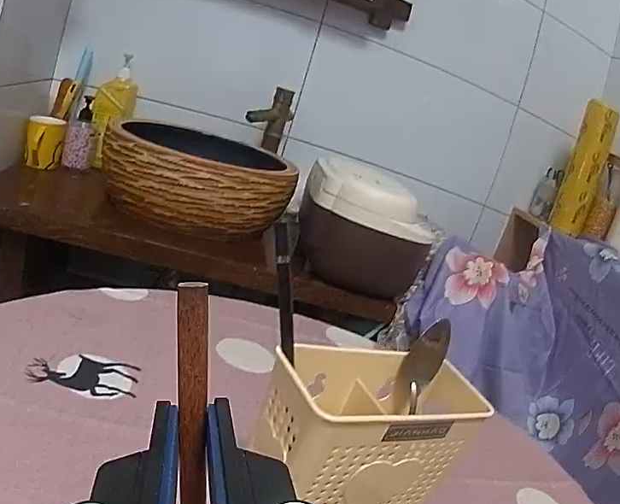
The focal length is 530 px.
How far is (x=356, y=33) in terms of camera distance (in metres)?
1.207

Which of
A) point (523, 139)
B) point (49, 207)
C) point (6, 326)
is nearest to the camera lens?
point (6, 326)

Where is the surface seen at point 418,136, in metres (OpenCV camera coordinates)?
(0.290, -0.297, 1.325)

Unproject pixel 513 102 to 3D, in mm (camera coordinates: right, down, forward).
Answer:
(579, -410, 1340)

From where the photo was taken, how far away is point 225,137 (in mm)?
1137

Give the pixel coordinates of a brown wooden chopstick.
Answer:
(192, 342)

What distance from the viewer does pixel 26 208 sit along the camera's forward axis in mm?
768

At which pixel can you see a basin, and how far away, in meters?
[201, 178], 0.825 meters

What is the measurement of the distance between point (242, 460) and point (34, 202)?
85.5 centimetres

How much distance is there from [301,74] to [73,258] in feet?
2.232

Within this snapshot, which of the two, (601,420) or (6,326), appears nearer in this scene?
(6,326)

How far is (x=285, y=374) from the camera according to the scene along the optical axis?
0.284 m

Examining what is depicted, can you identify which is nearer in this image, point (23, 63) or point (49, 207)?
point (49, 207)

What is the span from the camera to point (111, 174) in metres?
0.874

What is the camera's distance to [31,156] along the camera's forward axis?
3.215 ft

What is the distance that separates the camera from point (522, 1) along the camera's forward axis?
1.246 m

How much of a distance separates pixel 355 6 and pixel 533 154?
0.656 metres

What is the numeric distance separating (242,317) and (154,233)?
269 mm

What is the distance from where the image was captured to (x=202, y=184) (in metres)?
0.831
